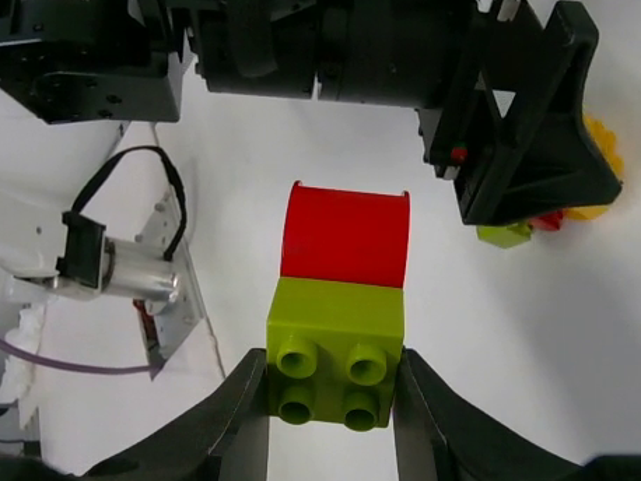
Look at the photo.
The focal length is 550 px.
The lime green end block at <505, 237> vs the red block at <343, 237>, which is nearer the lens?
red block
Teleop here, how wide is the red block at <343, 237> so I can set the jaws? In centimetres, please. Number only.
3
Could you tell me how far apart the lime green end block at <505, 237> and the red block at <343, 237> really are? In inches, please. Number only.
9
